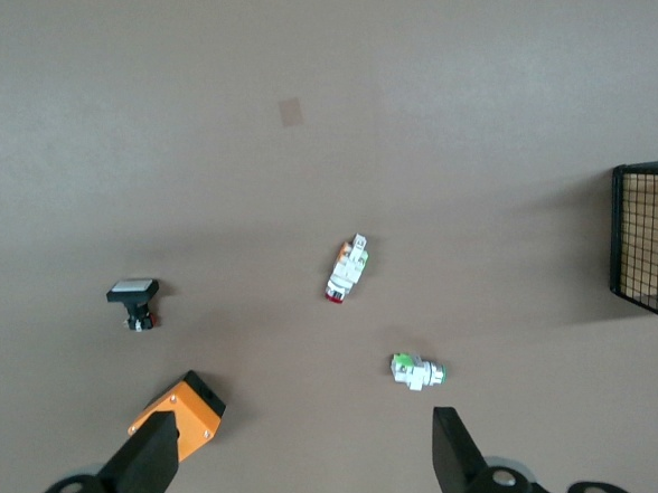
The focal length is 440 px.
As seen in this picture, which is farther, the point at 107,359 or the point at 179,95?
the point at 107,359

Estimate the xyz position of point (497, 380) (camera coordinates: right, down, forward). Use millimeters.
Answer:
(221, 176, 559)

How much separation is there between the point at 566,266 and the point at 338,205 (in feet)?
0.95

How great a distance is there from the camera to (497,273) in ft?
1.74

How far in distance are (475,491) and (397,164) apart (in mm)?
434

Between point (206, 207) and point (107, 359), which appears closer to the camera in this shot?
point (206, 207)

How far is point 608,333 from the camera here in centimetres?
54.4

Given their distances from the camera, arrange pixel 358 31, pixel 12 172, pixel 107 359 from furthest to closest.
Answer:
1. pixel 107 359
2. pixel 12 172
3. pixel 358 31

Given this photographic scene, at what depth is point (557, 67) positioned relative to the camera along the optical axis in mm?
480

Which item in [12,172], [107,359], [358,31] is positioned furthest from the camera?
[107,359]

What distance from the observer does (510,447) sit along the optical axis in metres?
0.58

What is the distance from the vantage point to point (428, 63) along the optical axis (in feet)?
1.57

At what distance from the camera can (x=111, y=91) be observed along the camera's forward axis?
0.49m

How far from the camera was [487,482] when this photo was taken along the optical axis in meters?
0.10

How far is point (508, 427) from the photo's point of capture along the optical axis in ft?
1.88

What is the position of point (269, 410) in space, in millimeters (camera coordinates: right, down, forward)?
(-79, 218, 570)

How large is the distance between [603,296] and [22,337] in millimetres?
737

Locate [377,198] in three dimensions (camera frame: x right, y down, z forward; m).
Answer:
(0.057, -0.056, 0.511)

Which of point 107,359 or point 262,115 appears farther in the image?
point 107,359

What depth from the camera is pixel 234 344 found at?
0.55 m

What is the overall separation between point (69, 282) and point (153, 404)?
0.600ft

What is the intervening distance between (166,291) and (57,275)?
0.440ft

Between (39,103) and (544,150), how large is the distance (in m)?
0.58
